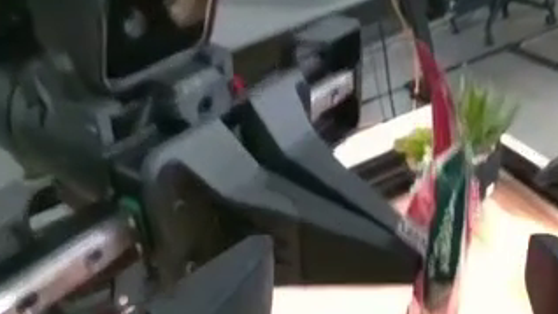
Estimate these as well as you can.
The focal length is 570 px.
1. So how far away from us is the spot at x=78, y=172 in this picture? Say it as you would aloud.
eight inches
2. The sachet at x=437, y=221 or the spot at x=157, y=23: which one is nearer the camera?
the sachet at x=437, y=221
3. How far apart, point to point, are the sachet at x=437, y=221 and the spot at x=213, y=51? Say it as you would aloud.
five inches
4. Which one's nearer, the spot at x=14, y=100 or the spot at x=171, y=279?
the spot at x=171, y=279
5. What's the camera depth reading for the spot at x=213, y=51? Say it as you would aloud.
eight inches
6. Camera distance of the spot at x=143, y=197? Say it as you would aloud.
seven inches
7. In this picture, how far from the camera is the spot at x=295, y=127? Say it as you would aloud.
eight inches
